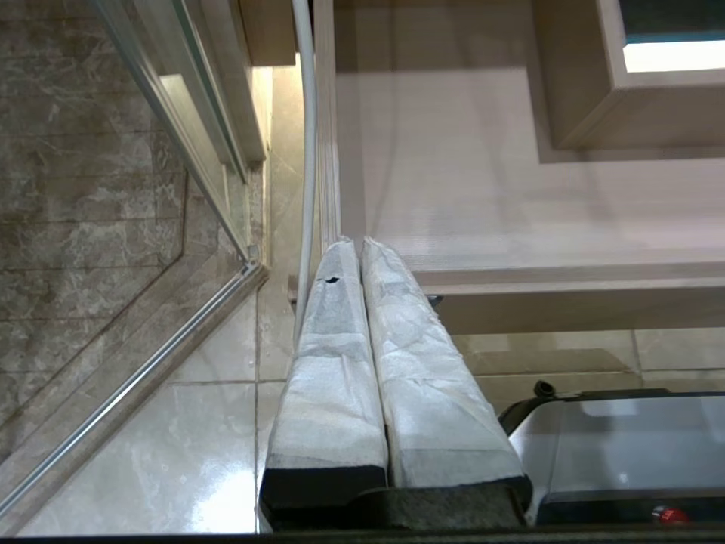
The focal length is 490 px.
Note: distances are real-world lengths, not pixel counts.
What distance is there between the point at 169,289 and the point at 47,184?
0.26 m

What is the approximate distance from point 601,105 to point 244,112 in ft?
1.31

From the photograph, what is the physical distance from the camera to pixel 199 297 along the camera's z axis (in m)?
0.68

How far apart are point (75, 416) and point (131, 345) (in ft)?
0.38

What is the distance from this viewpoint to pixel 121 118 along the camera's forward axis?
0.75 meters

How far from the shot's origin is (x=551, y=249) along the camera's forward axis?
0.54 metres

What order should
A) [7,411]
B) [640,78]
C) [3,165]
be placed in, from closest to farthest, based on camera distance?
[640,78]
[7,411]
[3,165]

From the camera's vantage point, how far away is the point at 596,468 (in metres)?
0.49

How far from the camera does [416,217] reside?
1.720ft

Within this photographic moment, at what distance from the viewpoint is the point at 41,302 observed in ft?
2.15

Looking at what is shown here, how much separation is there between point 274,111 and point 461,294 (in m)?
0.60

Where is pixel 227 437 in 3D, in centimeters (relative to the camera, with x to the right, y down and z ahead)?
(-18.9, 22.9, 65.9)

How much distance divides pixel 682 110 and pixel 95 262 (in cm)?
73.4

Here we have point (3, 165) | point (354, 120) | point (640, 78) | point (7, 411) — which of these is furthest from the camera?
point (3, 165)

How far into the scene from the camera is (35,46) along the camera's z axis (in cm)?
76.5

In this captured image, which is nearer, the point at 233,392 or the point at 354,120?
the point at 354,120

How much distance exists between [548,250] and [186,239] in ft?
1.61

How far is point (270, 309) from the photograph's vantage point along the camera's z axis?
715 millimetres

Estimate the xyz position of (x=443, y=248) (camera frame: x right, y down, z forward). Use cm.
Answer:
(8.1, -2.5, 52.0)

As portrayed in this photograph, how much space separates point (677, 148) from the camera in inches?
22.84

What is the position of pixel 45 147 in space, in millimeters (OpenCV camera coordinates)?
(-501, -197, 722)

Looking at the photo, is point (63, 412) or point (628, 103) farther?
point (63, 412)
